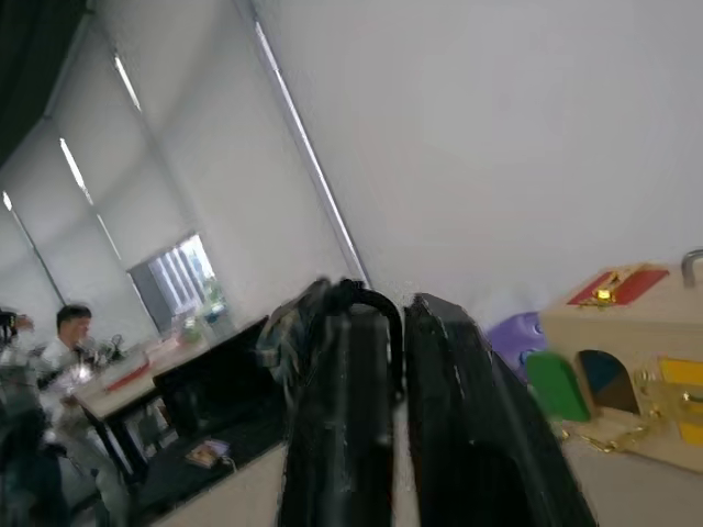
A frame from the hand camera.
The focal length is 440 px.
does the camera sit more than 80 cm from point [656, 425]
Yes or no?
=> no
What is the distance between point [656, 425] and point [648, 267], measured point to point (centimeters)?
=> It's about 13.5 cm.
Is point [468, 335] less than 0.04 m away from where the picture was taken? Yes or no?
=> no
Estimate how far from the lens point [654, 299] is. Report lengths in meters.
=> About 0.336 m from the camera.
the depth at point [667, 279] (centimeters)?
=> Maybe 35.2 cm.
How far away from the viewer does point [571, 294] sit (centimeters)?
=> Roughly 42.3 cm.
